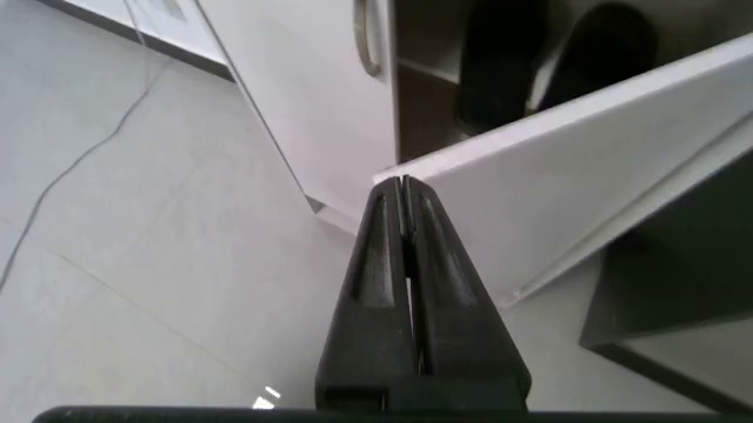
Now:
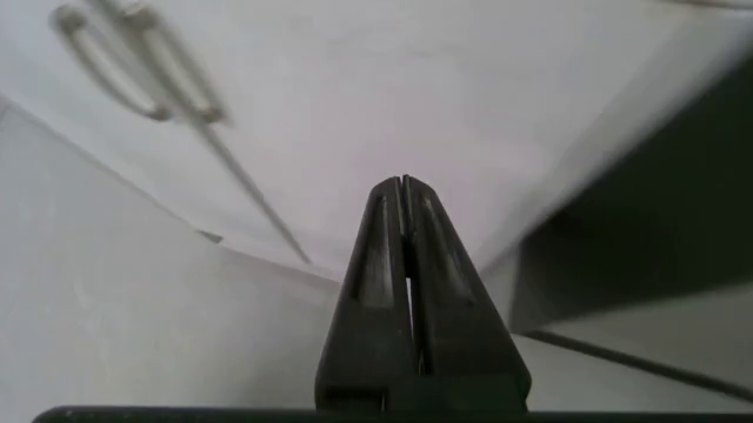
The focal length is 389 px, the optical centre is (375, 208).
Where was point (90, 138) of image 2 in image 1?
[278, 91]
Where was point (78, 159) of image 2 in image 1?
[209, 123]
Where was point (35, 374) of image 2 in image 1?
[152, 295]
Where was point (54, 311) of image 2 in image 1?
[172, 247]
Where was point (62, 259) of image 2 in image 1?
[185, 204]
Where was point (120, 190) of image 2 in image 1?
[239, 154]
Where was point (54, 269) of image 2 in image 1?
[177, 212]
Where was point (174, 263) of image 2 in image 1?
[276, 224]
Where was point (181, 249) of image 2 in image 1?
[284, 213]
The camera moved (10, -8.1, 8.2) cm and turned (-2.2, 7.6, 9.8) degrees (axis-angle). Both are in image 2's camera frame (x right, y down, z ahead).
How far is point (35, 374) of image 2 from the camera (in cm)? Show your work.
Same point in image 1: (152, 295)
Lens distortion: small
With the camera's turn undone = (152, 295) rotated by (2.2, -7.6, -9.8) degrees = (99, 330)
Parallax in x = 99 - 35 = 64 px
Pixels from centre = 99 - 375 = -276 px
Depth = (focal length * move right - pixels from centre * move ahead) / parallax = (389 * 10 - (-276) * 8.2) / 64 = (3890 - (-2263.2)) / 64 = 6153.2 / 64 = 96.1 cm
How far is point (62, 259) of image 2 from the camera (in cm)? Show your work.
Same point in image 1: (185, 204)
Lens distortion: small
With the camera's turn undone = (185, 204) rotated by (2.2, -7.6, -9.8) degrees = (118, 228)
Parallax in x = 118 - 62 = 56 px
Pixels from centre = 118 - 375 = -257 px
Depth = (focal length * move right - pixels from centre * move ahead) / parallax = (389 * 10 - (-257) * 8.2) / 56 = (3890 - (-2107.4)) / 56 = 5997.4 / 56 = 107.1 cm
